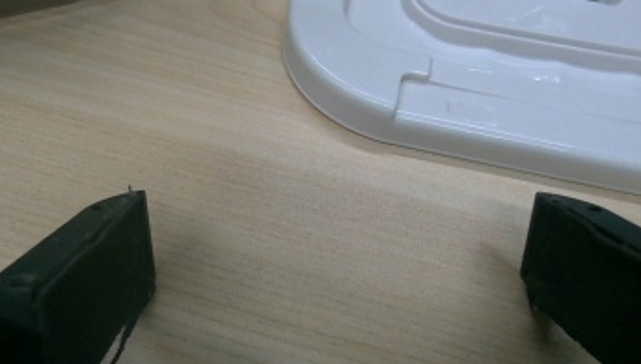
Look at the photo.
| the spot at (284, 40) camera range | 0.134 metres |
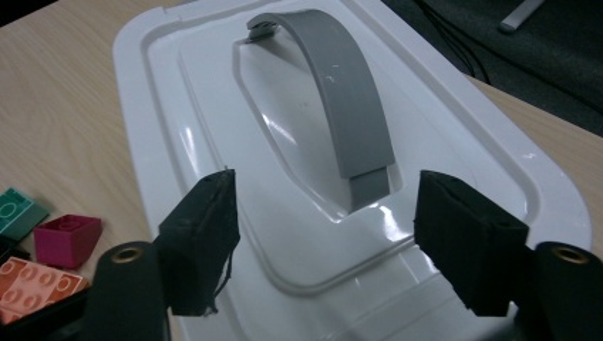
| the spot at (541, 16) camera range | 1.363 metres |
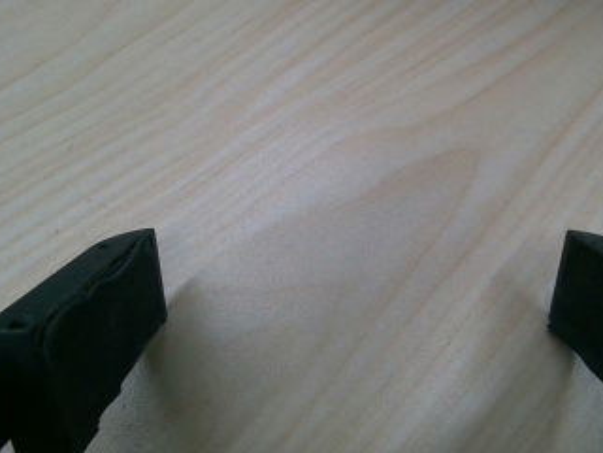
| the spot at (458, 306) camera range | 0.095 metres |
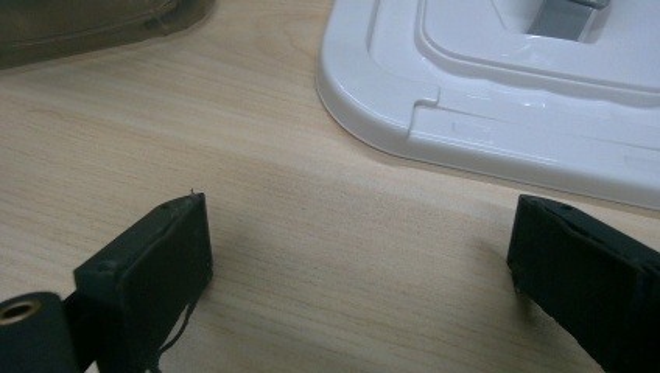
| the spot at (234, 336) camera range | 0.089 metres |
